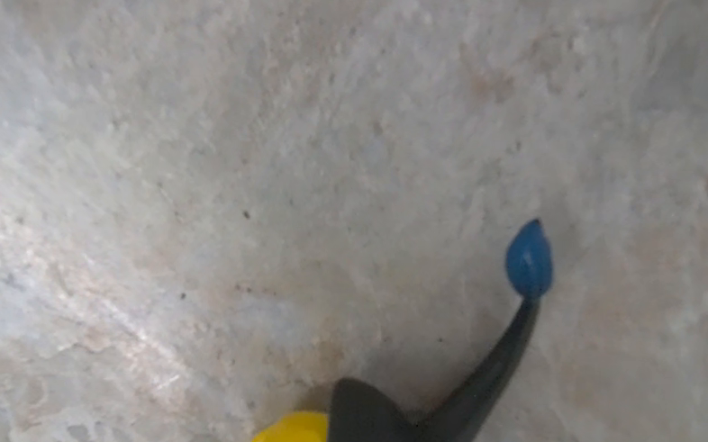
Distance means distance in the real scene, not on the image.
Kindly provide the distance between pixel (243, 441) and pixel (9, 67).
7.0 cm
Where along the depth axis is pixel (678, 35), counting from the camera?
10.0 cm
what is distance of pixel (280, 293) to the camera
10.6 cm
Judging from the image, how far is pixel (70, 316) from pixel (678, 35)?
11.0 cm
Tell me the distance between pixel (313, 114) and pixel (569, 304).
5.5 cm
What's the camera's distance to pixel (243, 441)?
11.1 cm
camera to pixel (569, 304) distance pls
10.8 cm
